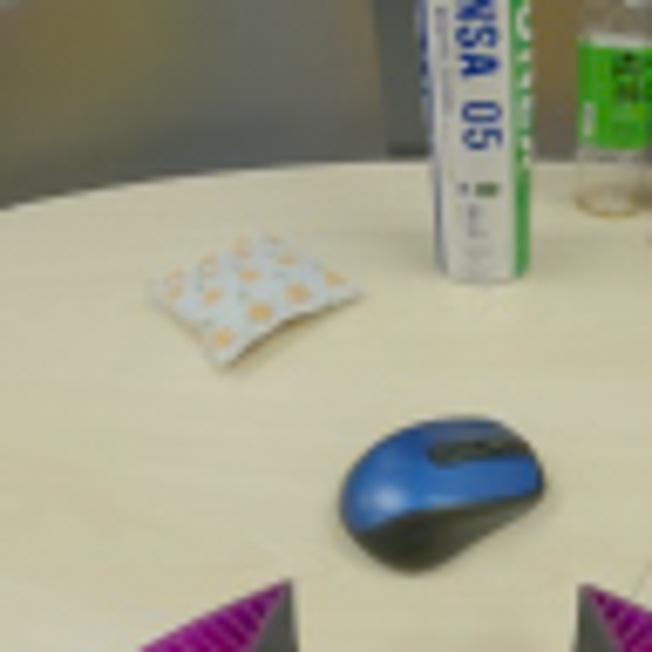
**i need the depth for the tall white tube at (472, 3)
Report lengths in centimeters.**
28 centimeters

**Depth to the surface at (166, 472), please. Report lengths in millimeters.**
311 millimeters

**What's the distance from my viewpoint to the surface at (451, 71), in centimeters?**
31 centimeters

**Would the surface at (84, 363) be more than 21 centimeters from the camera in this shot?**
yes

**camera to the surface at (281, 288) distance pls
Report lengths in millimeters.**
387 millimeters

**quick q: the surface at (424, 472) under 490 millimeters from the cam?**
yes

